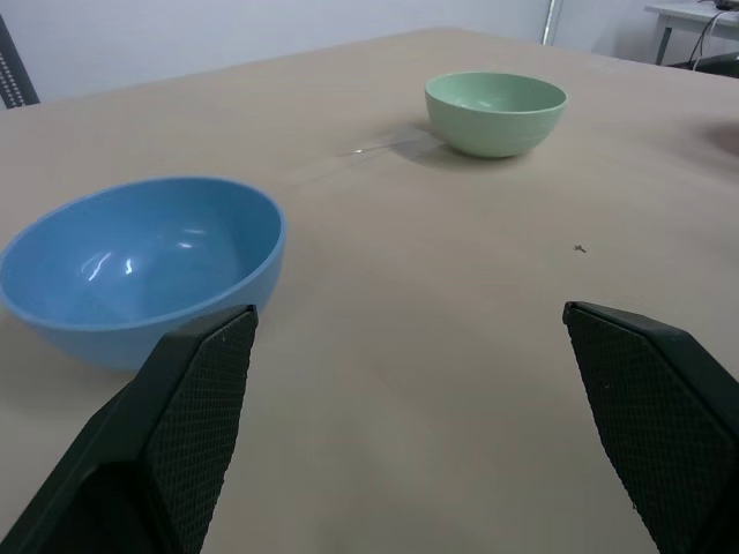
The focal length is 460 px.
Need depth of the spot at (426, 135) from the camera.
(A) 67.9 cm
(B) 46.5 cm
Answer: (B)
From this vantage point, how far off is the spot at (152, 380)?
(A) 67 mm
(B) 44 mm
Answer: (A)
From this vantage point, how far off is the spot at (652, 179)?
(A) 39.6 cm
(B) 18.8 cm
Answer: (A)
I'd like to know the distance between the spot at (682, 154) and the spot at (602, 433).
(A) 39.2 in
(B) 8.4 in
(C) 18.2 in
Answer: (C)
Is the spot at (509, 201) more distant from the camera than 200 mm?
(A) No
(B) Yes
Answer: (B)
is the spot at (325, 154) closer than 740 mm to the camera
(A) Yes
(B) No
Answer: (A)
